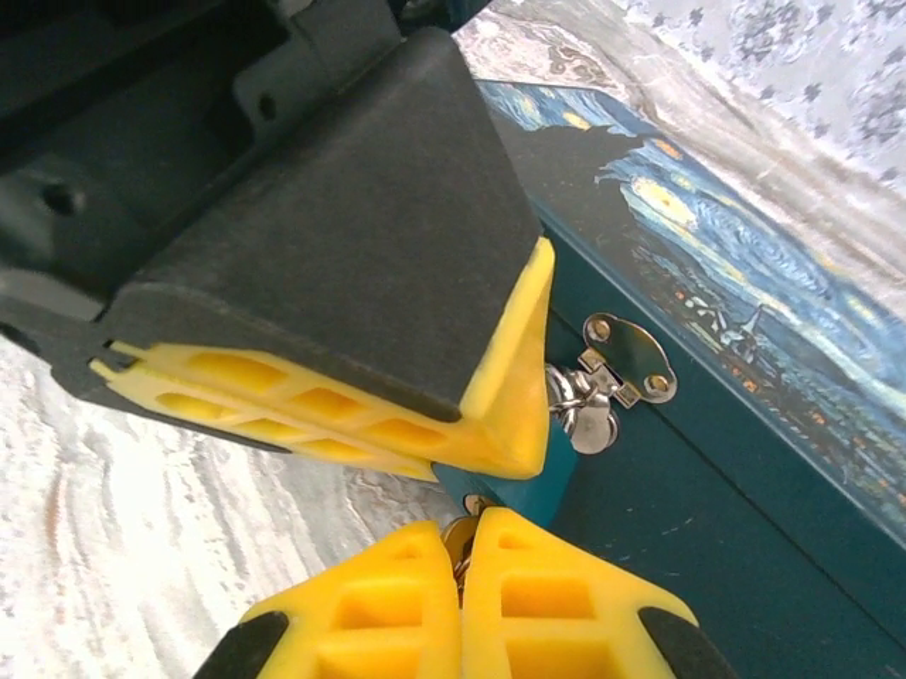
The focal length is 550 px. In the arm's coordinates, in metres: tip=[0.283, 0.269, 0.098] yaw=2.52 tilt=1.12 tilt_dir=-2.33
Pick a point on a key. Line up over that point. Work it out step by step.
Key: pixel (459, 539)
Where the gripper would land: (382, 636)
Error right in the image ≈ -0.003 m
Error up in the image ≈ -0.002 m
Image right, in the arm's axes = (cos(yaw), sin(yaw)) = (cos(2.52), sin(2.52)) = (-0.813, 0.582)
Image up, in the arm's axes = (-sin(yaw), cos(yaw)) = (-0.582, -0.813)
Move = error right · image right + error up · image up = -0.003 · (-0.813, 0.582) + (-0.002) · (-0.582, -0.813) = (0.004, 0.000) m
Target = tip + move = (0.283, 0.269) + (0.004, 0.000) = (0.287, 0.269) m
Length of the move = √(0.004² + 0.000²) = 0.004 m
Lined up before the move (within 0.02 m)? 0.004 < 0.02, so yes
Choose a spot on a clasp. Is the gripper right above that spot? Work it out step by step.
Clasp: pixel (624, 352)
Where the gripper would land: (382, 636)
Error right in the image ≈ 0.032 m
Error up in the image ≈ 0.038 m
Image right, in the arm's axes = (cos(yaw), sin(yaw)) = (cos(2.52), sin(2.52)) = (-0.813, 0.582)
Image up, in the arm's axes = (-sin(yaw), cos(yaw)) = (-0.582, -0.813)
Move = error right · image right + error up · image up = 0.032 · (-0.813, 0.582) + 0.038 · (-0.582, -0.813) = (-0.048, -0.012) m
Target = tip + move = (0.283, 0.269) + (-0.048, -0.012) = (0.235, 0.257) m
Length of the move = √((-0.048)² + (-0.012)²) = 0.049 m
Lined up (within 0.02 m)? 0.049 ≥ 0.02, so no
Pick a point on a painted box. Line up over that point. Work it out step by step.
Painted box: pixel (735, 467)
Where the gripper would land: (382, 636)
Error right in the image ≈ 0.054 m
Error up in the image ≈ 0.016 m
Image right, in the arm's axes = (cos(yaw), sin(yaw)) = (cos(2.52), sin(2.52)) = (-0.813, 0.582)
Image up, in the arm's axes = (-sin(yaw), cos(yaw)) = (-0.582, -0.813)
Move = error right · image right + error up · image up = 0.054 · (-0.813, 0.582) + 0.016 · (-0.582, -0.813) = (-0.053, 0.018) m
Target = tip + move = (0.283, 0.269) + (-0.053, 0.018) = (0.230, 0.287) m
Length of the move = √((-0.053)² + 0.018²) = 0.056 m
Lined up before the move (within 0.02 m)? 0.056 ≥ 0.02, so no
